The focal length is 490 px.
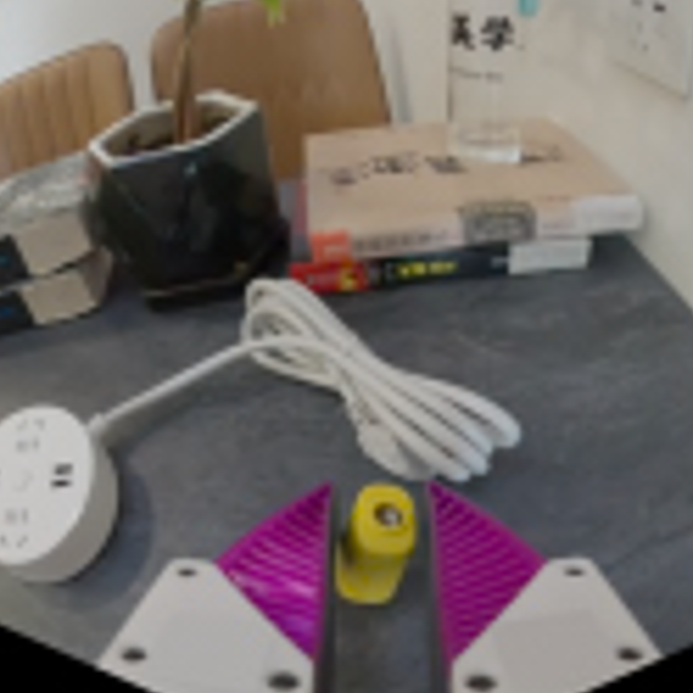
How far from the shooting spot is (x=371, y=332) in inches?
11.79

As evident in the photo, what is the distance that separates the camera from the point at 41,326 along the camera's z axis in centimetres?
34.0

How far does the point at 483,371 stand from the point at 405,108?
0.81 meters

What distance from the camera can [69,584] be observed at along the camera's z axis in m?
0.20

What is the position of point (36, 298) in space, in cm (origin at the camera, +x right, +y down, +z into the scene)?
(-24.1, -3.0, 32.3)

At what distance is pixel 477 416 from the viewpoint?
8.00 inches

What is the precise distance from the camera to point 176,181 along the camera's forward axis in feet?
0.88

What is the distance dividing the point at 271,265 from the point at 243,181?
0.07m

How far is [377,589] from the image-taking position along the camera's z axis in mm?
164

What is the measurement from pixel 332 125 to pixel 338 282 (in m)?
0.63

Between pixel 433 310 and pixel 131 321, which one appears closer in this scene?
pixel 433 310

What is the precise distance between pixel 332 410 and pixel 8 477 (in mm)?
188

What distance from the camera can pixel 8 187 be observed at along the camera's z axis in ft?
1.15

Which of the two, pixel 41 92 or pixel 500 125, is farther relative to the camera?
pixel 41 92

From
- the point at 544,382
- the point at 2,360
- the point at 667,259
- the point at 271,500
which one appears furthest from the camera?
the point at 2,360

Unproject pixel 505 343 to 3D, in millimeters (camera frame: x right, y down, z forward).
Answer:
(94, -1, 280)

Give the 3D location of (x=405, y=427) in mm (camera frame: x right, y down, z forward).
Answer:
(25, 35, 205)

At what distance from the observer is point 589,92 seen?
0.33 m

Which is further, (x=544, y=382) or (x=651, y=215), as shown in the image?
(x=651, y=215)

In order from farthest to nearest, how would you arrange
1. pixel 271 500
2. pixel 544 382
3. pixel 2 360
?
pixel 2 360
pixel 544 382
pixel 271 500

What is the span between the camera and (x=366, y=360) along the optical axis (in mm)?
233

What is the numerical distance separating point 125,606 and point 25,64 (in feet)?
4.88

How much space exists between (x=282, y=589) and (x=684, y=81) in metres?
0.33
